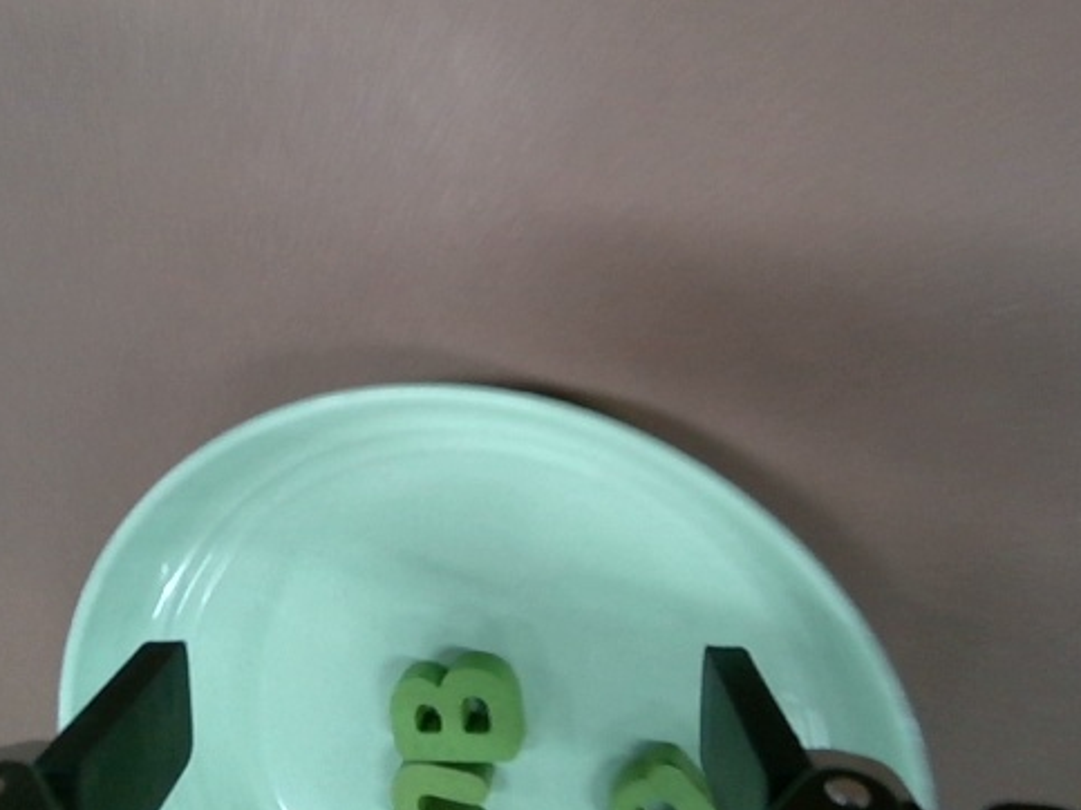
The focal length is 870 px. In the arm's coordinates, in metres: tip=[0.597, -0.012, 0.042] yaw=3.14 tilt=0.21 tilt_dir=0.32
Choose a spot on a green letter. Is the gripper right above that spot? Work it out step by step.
Green letter: at (455, 714)
Going straight down, the gripper lands at: (492, 598)
Offset right in the image ~ -0.008 m
Offset up in the image ~ -0.027 m
Image right, in the arm's axes = (cos(yaw), sin(yaw)) = (cos(3.14), sin(3.14)) = (-1.000, 0.002)
Image up, in the arm's axes = (-sin(yaw), cos(yaw)) = (-0.002, -1.000)
Move = offset right * image right + offset up * image up = -0.008 * (-1.000, 0.002) + (-0.027) * (-0.002, -1.000) = (0.008, 0.027) m
Goal = tip + move = (0.597, -0.012) + (0.008, 0.027) = (0.605, 0.015) m
Distance to move = sqrt(0.008**2 + 0.027**2) = 0.028 m
Lined up (within 0.02 m)? 0.028 >= 0.02, so no
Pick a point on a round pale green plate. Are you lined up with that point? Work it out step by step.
Round pale green plate: at (365, 533)
Going straight down, the gripper lands at: (492, 598)
Offset right in the image ~ -0.030 m
Offset up in the image ~ 0.015 m
Image right, in the arm's axes = (cos(yaw), sin(yaw)) = (cos(3.14), sin(3.14)) = (-1.000, 0.002)
Image up, in the arm's axes = (-sin(yaw), cos(yaw)) = (-0.002, -1.000)
Move = offset right * image right + offset up * image up = -0.030 * (-1.000, 0.002) + 0.015 * (-0.002, -1.000) = (0.030, -0.015) m
Goal = tip + move = (0.597, -0.012) + (0.030, -0.015) = (0.627, -0.027) m
Distance to move = sqrt(0.030**2 + (-0.015)**2) = 0.034 m
Lined up (within 0.02 m)? 0.034 >= 0.02, so no
